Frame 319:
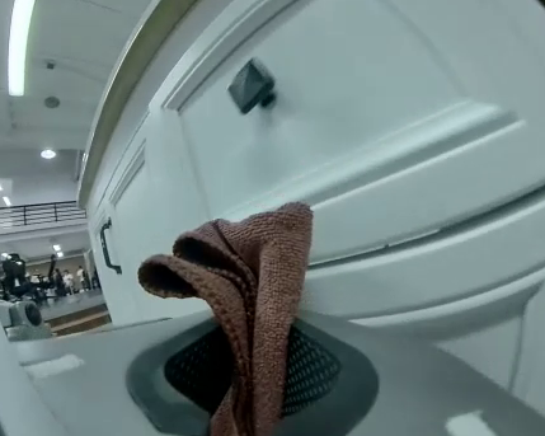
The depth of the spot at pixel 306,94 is 10.4 centimetres.
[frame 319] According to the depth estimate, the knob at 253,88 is 10.1 centimetres from the camera.
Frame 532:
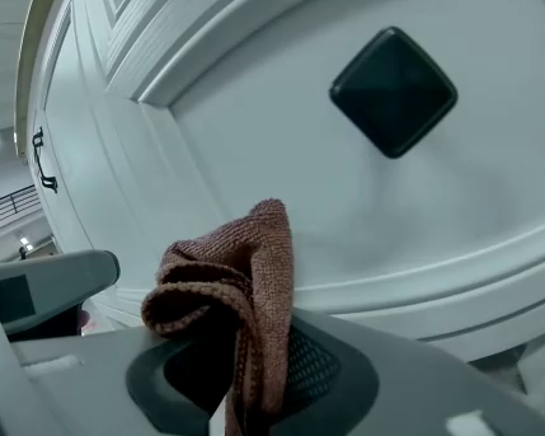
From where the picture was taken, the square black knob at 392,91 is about 4.4 centimetres away.
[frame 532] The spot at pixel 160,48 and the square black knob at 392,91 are 10.8 centimetres apart.
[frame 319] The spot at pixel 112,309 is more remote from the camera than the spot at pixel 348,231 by 37.6 centimetres.
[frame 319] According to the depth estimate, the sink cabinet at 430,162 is 7.3 centimetres from the camera.
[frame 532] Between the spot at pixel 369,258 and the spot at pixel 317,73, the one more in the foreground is the spot at pixel 317,73.
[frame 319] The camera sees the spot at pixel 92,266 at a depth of 441.9 centimetres.
